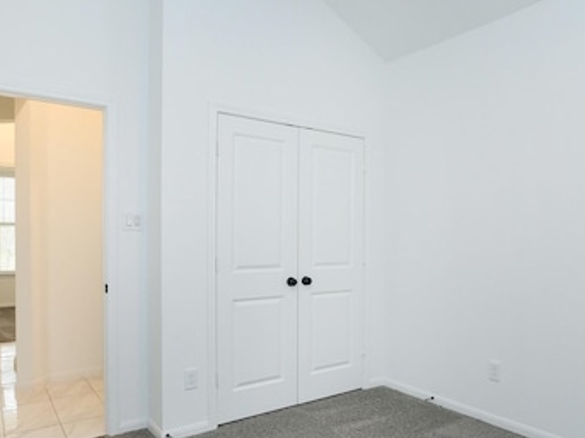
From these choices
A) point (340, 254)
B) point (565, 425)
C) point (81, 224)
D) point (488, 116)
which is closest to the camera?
point (565, 425)

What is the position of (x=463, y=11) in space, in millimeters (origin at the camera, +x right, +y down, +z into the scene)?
(1180, -1426, 3199)

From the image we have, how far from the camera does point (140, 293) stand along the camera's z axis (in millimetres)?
3343

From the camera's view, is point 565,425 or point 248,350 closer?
point 565,425

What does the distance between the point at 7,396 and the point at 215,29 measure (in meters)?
3.25

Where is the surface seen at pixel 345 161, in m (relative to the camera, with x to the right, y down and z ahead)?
(0.45, -0.47, 3.88)

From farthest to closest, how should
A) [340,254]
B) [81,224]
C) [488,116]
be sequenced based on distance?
[81,224], [340,254], [488,116]

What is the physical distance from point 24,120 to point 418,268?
3.49 metres

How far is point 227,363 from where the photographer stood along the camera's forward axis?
333cm

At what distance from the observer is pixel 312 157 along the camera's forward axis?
373 cm

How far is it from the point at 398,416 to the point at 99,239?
3.11 m

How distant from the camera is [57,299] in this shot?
4.50 meters

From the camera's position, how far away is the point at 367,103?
4000mm

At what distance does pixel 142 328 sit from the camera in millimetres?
3326

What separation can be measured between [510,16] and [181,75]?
2.17 metres

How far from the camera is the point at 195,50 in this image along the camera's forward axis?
3.29 metres

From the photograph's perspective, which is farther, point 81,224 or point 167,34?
point 81,224

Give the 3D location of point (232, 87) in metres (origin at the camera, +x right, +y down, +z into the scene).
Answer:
(-0.37, -0.88, 3.41)

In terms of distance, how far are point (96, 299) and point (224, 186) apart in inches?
82.0

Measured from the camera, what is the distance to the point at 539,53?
2.83 metres

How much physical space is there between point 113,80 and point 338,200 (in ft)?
5.68

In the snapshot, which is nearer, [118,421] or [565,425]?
[565,425]

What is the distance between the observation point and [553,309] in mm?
2670
